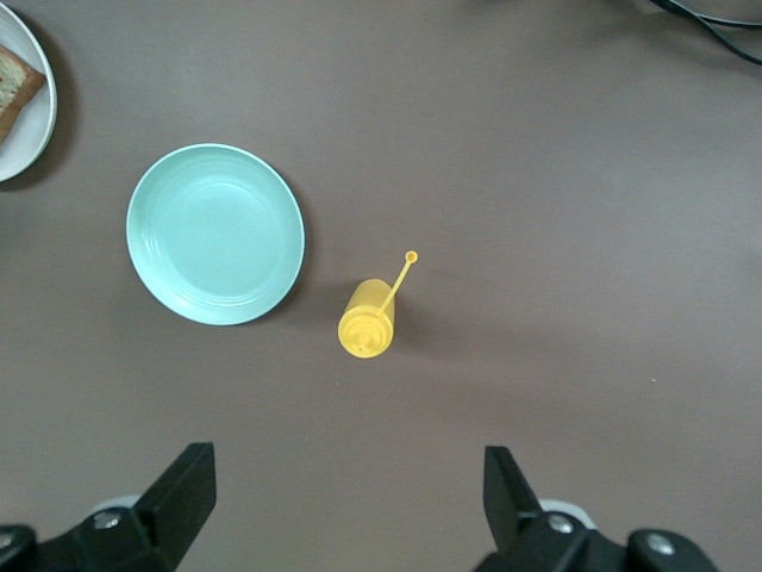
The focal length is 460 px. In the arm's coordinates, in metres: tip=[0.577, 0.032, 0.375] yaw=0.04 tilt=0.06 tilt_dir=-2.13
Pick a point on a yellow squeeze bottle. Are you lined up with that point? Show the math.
Yellow squeeze bottle: at (366, 327)
Where the gripper would land: (377, 311)
Gap right in the picture ≈ -0.009 m
Gap up in the picture ≈ -0.011 m
Picture right, in the arm's axes = (cos(yaw), sin(yaw)) = (cos(0.04), sin(0.04)) = (0.999, 0.040)
Picture up, in the arm's axes = (-sin(yaw), cos(yaw)) = (-0.040, 0.999)
Move = gap right · picture right + gap up · picture up = -0.009 · (0.999, 0.040) + (-0.011) · (-0.040, 0.999) = (-0.009, -0.011) m
New position = tip + move = (0.577, 0.032) + (-0.009, -0.011) = (0.568, 0.021) m
Length of the move = √((-0.009)² + (-0.011)²) = 0.014 m
Lined up (within 0.02 m)? 0.014 < 0.02, so yes
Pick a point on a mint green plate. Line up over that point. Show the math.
Mint green plate: at (216, 227)
Where the gripper would land: (377, 311)
Gap right in the picture ≈ -0.187 m
Gap up in the picture ≈ 0.072 m
Picture right, in the arm's axes = (cos(yaw), sin(yaw)) = (cos(0.04), sin(0.04)) = (0.999, 0.040)
Picture up, in the arm's axes = (-sin(yaw), cos(yaw)) = (-0.040, 0.999)
Move = gap right · picture right + gap up · picture up = -0.187 · (0.999, 0.040) + 0.072 · (-0.040, 0.999) = (-0.190, 0.064) m
New position = tip + move = (0.577, 0.032) + (-0.190, 0.064) = (0.387, 0.096) m
Length of the move = √((-0.190)² + 0.064²) = 0.200 m
Lined up already (within 0.02 m)? 0.200 ≥ 0.02, so no
